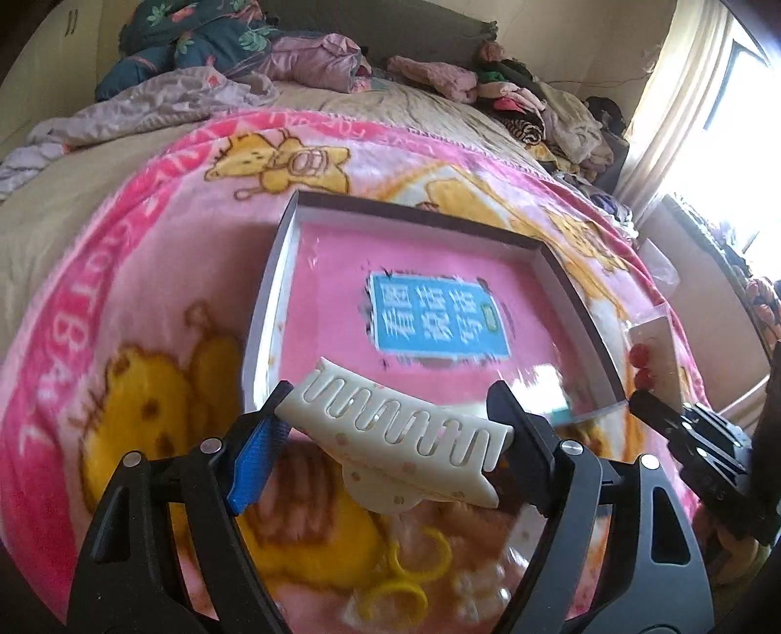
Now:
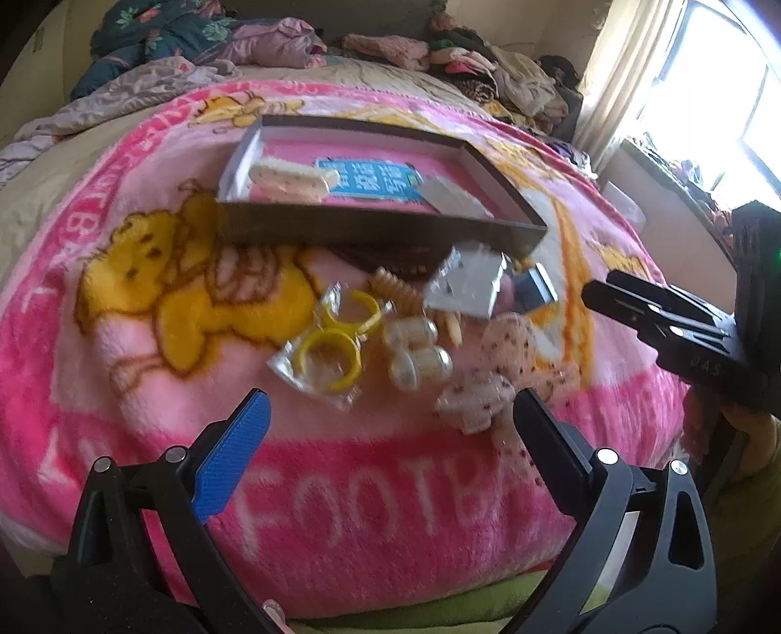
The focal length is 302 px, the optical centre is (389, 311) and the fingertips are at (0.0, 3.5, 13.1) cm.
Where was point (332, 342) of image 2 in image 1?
[400, 592]
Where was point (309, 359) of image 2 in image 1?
[376, 608]
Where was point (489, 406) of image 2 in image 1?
out of view
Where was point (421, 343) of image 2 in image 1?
[487, 592]
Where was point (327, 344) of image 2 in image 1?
[395, 593]
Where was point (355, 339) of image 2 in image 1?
[424, 588]
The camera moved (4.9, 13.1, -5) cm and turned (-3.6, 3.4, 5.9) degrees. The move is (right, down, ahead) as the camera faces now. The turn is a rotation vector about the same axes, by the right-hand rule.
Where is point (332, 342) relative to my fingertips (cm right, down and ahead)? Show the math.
In image 1: (400, 592)
Lens distortion: too large to triangulate
Depth by eye ≈ 17.2 cm
Right of the camera = (x - centre x) × depth / focal length = (332 - 389) × 17.2 / 302 = -3.2 cm
Down from the camera = (y - centre y) × depth / focal length = (342 - 311) × 17.2 / 302 = 1.8 cm
Offset = (right, down, depth) - fingertips = (-3.2, 1.8, 17.2) - (0.0, 3.5, 13.1) = (-3.2, -1.7, 4.1) cm
Would closing now pinch that exact spot? no
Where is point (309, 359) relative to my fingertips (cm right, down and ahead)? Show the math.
In image 1: (376, 608)
Lens distortion: too large to triangulate
Depth by eye ≈ 16.5 cm
Right of the camera ≈ -4.6 cm
Down from the camera ≈ 2.7 cm
Offset = (right, down, depth) - fingertips = (-4.6, 2.7, 16.5) - (0.0, 3.5, 13.1) = (-4.6, -0.8, 3.4) cm
Would closing now pinch that exact spot? no
